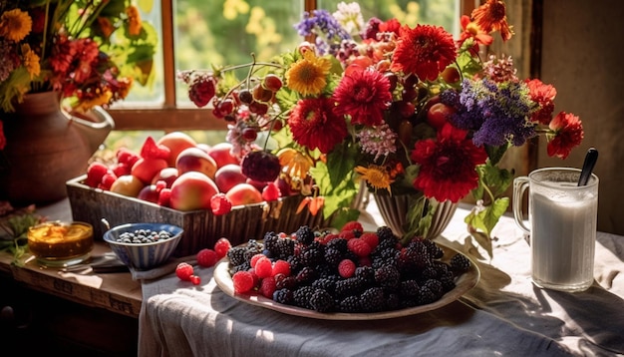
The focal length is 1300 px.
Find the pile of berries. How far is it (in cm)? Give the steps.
Location: (345, 269)
Opposite edges: (231, 265), (467, 269)
Span in pixels = √((467 − 231)² + (269 − 265)²) = 236 px
Physical span ≈ 27.0 cm
Distance = focal length × physical span ÷ span in pixels = 1300 × 27.0 ÷ 236 = 148.7 cm
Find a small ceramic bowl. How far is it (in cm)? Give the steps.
Location: (143, 248)
Opposite edges: (109, 245), (178, 242)
Span in pixels = √((178 − 109)² + (245 − 242)²) = 69 px
Physical span ≈ 8.8 cm
Distance = focal length × physical span ÷ span in pixels = 1300 × 8.8 ÷ 69 = 165.8 cm
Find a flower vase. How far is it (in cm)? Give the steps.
Location: (402, 209)
Opposite edges: (378, 207), (452, 217)
Span in pixels = √((452 − 378)² + (217 − 207)²) = 75 px
Physical span ≈ 9.5 cm
Distance = focal length × physical span ÷ span in pixels = 1300 × 9.5 ÷ 75 = 164.7 cm
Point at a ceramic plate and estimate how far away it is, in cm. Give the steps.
Location: (304, 312)
Opposite edges: (222, 290), (475, 284)
Span in pixels = √((475 − 222)² + (290 − 284)²) = 253 px
Physical span ≈ 29.5 cm
Distance = focal length × physical span ÷ span in pixels = 1300 × 29.5 ÷ 253 = 151.6 cm
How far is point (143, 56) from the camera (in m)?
2.063
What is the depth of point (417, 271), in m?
1.490
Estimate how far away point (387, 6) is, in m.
2.073
